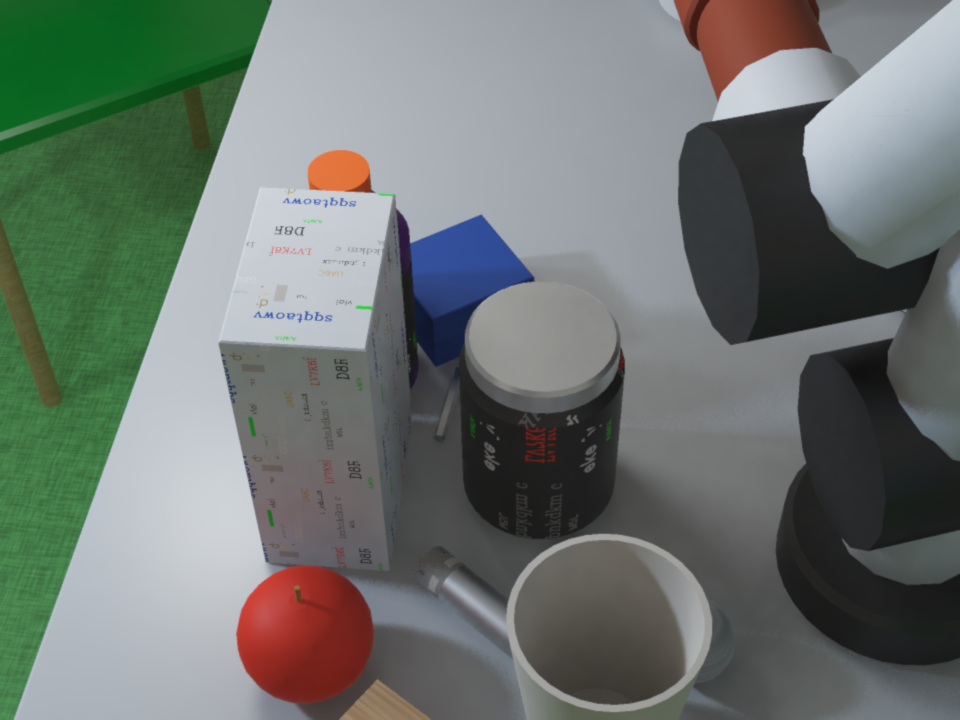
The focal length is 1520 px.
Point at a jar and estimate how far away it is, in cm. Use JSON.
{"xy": [540, 409], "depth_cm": 68.5}
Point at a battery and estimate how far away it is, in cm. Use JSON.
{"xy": [465, 595], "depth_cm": 72.1}
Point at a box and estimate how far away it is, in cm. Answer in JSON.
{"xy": [458, 282], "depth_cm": 82.8}
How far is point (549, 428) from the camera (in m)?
0.691
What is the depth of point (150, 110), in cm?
244.8
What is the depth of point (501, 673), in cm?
71.5
